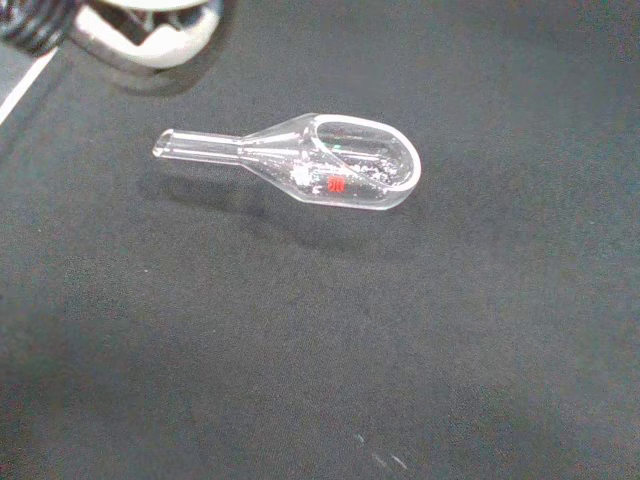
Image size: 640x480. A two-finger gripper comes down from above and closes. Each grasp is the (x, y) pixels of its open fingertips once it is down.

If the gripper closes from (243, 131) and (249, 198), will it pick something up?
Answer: Yes

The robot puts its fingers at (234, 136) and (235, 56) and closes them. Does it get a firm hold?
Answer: No

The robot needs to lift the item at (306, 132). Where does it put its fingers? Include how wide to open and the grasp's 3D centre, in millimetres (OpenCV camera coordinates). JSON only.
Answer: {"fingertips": [[298, 230], [300, 113]], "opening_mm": 60, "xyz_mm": [-10, -30, 251]}

